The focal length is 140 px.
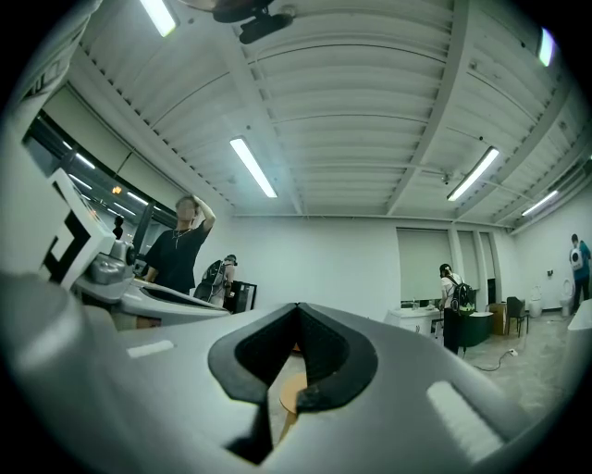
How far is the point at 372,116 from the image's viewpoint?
3.620 ft

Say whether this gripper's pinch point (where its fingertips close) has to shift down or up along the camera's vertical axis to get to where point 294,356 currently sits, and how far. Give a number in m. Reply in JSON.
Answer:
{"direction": "down", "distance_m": 1.781}

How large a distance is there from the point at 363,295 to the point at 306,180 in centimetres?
228.4

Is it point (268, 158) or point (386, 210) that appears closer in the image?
point (268, 158)

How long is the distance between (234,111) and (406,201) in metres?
3.12

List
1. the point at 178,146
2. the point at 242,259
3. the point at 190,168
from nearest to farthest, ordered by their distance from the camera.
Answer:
1. the point at 178,146
2. the point at 190,168
3. the point at 242,259

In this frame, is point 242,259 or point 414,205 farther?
point 242,259

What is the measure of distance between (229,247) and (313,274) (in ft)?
7.20

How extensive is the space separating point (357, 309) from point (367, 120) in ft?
9.26

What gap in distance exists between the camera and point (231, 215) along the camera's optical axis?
3510mm

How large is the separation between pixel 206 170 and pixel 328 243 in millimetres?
2788

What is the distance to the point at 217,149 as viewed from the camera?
1770mm

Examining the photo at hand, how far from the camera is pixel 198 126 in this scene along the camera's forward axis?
1357 millimetres

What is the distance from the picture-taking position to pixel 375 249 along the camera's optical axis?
254.3 centimetres

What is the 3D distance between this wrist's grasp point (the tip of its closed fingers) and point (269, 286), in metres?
2.92

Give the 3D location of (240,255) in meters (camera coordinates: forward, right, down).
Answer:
(3.212, -1.370, 0.496)

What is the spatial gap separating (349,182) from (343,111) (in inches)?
46.17

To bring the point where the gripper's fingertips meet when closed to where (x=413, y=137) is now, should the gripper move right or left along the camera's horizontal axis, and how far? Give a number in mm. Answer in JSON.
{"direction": "right", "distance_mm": 1392}

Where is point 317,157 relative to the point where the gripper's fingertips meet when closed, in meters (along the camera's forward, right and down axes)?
(1.688, 0.297, -1.120)

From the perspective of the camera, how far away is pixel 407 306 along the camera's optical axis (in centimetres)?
210.1

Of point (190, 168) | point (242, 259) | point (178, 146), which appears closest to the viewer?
point (178, 146)

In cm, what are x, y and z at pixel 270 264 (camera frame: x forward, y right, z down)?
(295.6, -56.9, 64.6)

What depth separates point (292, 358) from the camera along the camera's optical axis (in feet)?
5.41

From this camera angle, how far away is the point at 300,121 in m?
1.32

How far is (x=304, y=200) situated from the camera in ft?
9.29

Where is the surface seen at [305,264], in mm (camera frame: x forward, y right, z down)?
(2783, 178, 603)

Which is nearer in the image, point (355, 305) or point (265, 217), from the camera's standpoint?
point (355, 305)
